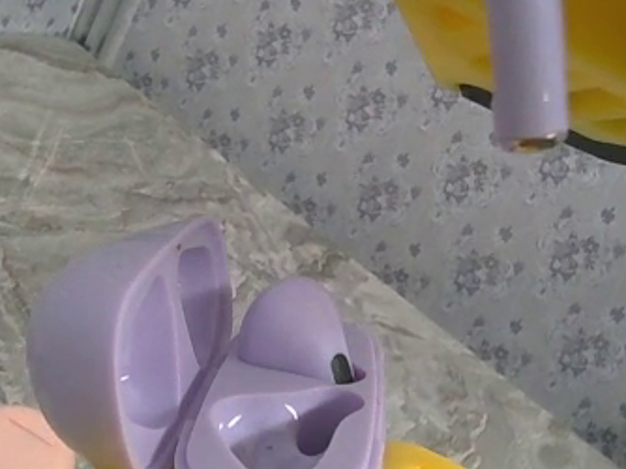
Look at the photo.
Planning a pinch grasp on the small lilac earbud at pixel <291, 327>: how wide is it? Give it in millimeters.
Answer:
~12 millimeters
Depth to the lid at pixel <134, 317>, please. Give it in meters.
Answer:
~0.070 meters
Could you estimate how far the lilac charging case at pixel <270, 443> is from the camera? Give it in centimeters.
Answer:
~7.9 centimeters
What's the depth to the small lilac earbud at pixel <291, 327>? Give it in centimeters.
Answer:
~8.7 centimeters
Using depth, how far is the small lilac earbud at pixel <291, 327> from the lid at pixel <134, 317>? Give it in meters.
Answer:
~0.023 meters
